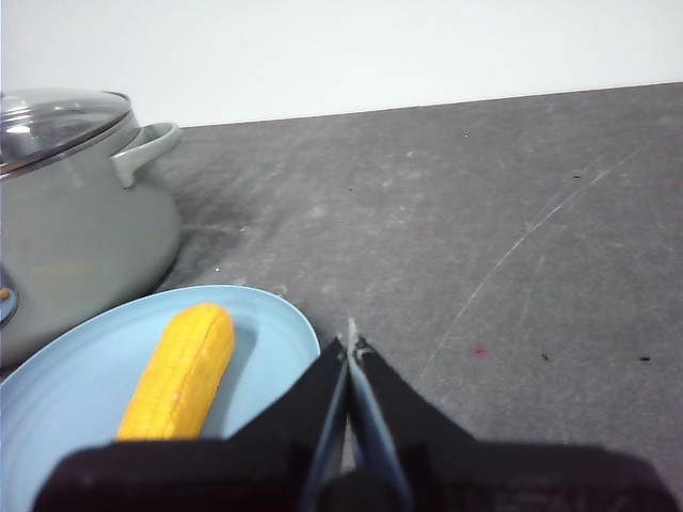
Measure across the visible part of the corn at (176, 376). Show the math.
Real size ≈ 4.2 cm
Edge pixels: (147, 364), (216, 393)
Apparent size = √((216 - 147)² + (393 - 364)²) = 75 px
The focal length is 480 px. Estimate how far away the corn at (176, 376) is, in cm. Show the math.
Depth = focal length × real size / apparent size = 480 × 4.2 / 75 = 26.9 cm
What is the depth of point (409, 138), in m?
0.62
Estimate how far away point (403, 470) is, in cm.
7.0
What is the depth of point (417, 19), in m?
0.66
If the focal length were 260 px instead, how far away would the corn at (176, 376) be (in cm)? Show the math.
Depth = focal length × real size / apparent size = 260 × 4.2 / 75 = 14.6 cm
